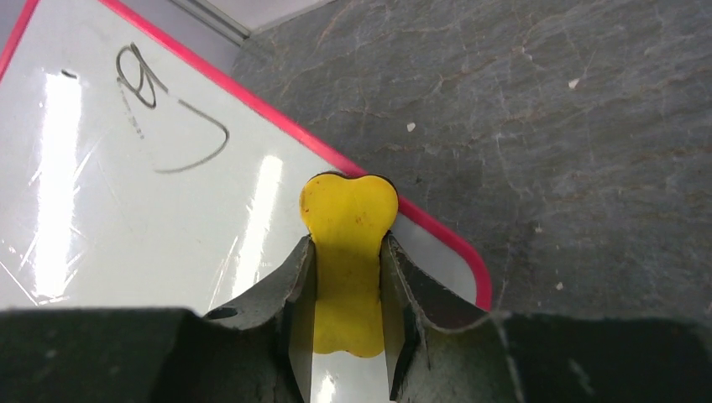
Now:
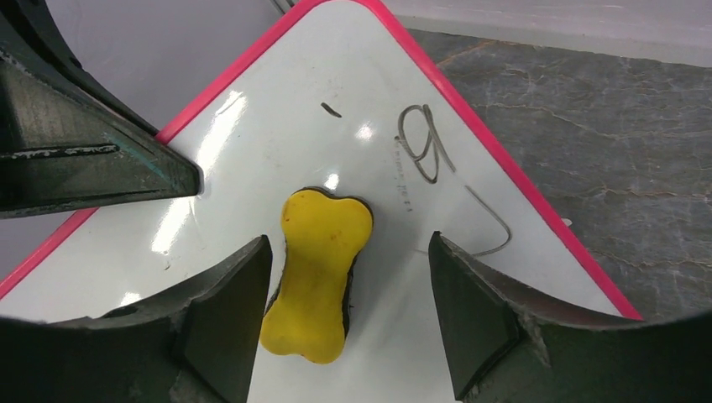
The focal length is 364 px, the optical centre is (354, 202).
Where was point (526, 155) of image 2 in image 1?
[382, 78]
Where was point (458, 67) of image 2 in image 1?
[337, 26]
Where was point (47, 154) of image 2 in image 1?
out of view
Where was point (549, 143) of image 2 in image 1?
[399, 59]
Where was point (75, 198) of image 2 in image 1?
moved
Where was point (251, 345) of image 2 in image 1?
on the gripper
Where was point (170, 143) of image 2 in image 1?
moved
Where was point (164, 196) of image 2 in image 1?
moved
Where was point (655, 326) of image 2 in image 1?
on the gripper
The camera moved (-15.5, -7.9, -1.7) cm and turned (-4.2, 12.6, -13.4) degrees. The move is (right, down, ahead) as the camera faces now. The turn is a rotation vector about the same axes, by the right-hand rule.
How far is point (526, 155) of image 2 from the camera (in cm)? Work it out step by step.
Match in image 1: (382, 78)
Lens distortion: small
With the camera's turn undone = (382, 78) rotated by (4.2, -12.6, 13.4) degrees = (334, 49)
Shift in x = 334 − 526 = -192 px
Pixels from centre = 334 − 354 = -20 px
Depth = (focal length × move right − pixels from centre × move ahead) ÷ shift = (364 × (-15.5) − (-20) × (-1.7)) ÷ (-192) = (-5642 − 34) ÷ (-192) = -5676 ÷ (-192) = 29.6 cm
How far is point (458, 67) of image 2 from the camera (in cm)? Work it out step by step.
Match in image 1: (337, 26)
Lens distortion: small
With the camera's turn undone = (337, 26) rotated by (4.2, -12.6, 13.4) degrees = (301, -21)
Shift in x = 301 − 458 = -157 px
Pixels from centre = 301 − 354 = -53 px
Depth = (focal length × move right − pixels from centre × move ahead) ÷ shift = (364 × (-15.5) − (-53) × (-1.7)) ÷ (-157) = (-5642 − 90.1) ÷ (-157) = -5732.1 ÷ (-157) = 36.5 cm
